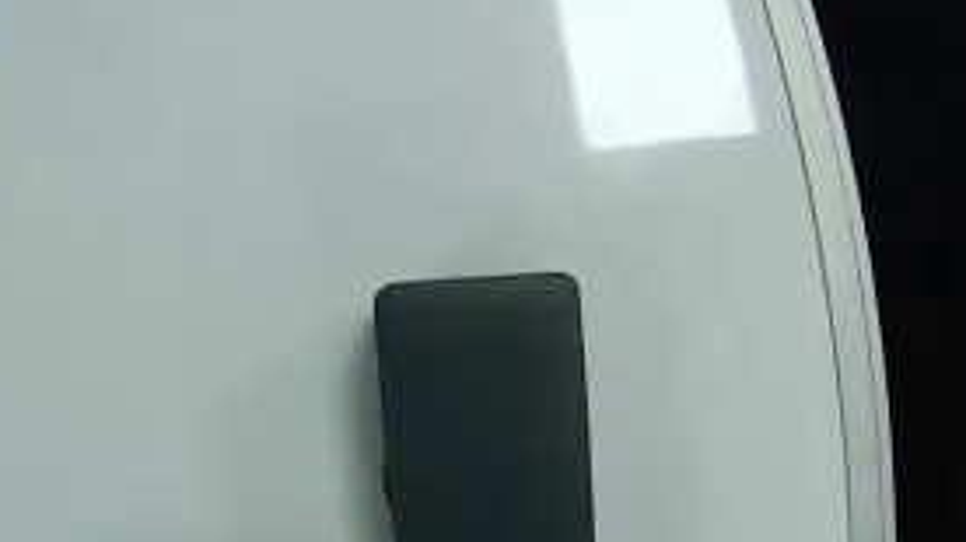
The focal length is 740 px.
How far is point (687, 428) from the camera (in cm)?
20.3
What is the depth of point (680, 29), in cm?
20.2
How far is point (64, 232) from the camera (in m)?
0.20
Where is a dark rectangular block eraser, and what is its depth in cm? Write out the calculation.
Location: (481, 354)
Edge pixels: (391, 507), (590, 492)
Size in pixels = sqrt((590 - 391)^2 + (507 - 492)^2) = 200 px
Real size ≈ 4.5 cm
Depth = focal length * real size / size in pixels = 740 * 4.5 / 200 = 16.6 cm
